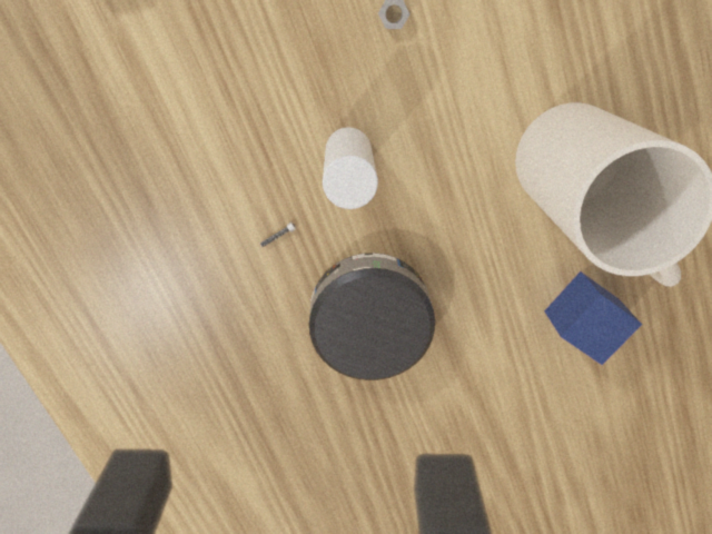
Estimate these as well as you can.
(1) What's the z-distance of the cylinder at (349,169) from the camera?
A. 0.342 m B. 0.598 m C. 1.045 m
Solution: A
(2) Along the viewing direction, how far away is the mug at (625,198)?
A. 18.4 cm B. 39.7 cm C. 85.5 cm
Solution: B
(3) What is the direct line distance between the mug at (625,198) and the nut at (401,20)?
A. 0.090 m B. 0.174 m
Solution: B
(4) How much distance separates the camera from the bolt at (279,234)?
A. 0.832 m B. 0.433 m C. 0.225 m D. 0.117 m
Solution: B
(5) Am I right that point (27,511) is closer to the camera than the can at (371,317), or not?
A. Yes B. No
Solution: B
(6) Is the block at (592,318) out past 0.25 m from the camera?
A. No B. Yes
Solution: B
